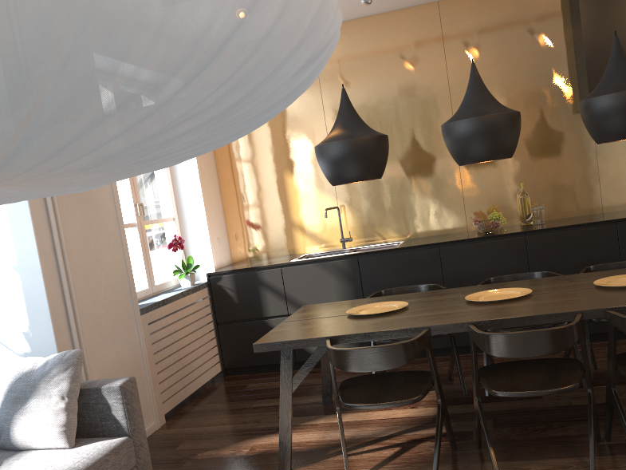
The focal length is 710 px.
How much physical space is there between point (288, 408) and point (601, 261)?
2.77m

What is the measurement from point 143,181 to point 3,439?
5199 centimetres

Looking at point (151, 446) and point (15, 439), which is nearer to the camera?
point (15, 439)

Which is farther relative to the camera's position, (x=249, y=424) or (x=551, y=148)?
(x=551, y=148)

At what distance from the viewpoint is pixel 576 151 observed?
5742 mm

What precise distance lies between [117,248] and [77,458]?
1.80m

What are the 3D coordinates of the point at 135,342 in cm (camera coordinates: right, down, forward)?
(-116, 70, 454)

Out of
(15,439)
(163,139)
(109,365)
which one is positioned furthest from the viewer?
(109,365)

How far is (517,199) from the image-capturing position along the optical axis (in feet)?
19.3

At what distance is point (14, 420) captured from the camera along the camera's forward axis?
312cm

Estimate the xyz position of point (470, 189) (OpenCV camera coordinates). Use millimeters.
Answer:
(1322, -378, 5952)

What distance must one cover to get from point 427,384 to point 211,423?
5.96ft

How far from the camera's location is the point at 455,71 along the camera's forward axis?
5.90 m

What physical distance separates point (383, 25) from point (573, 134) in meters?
1.79

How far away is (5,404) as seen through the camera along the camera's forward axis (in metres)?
3.17

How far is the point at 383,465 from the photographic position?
11.3ft

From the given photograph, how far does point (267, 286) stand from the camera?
5.69m

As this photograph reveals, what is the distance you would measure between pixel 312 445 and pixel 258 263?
230 cm

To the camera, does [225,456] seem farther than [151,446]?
No

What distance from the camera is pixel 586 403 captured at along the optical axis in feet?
12.8

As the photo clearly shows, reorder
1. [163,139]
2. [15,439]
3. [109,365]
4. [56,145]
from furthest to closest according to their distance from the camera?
[109,365] > [15,439] > [163,139] > [56,145]

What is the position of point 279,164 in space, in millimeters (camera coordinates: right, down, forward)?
(-298, -620, 6307)

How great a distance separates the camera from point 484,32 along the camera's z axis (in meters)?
5.83
